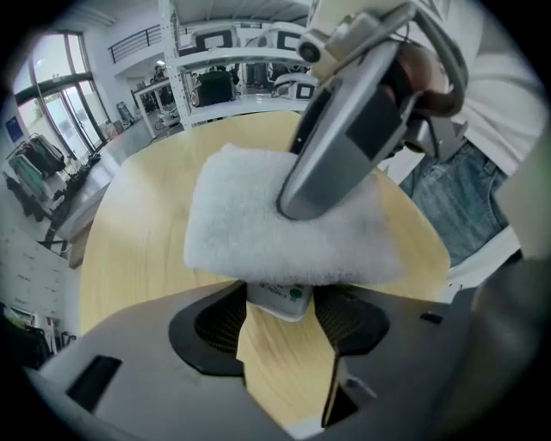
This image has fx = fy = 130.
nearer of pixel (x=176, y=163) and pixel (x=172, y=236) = pixel (x=172, y=236)
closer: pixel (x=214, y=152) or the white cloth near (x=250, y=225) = white cloth near (x=250, y=225)
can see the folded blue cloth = No.
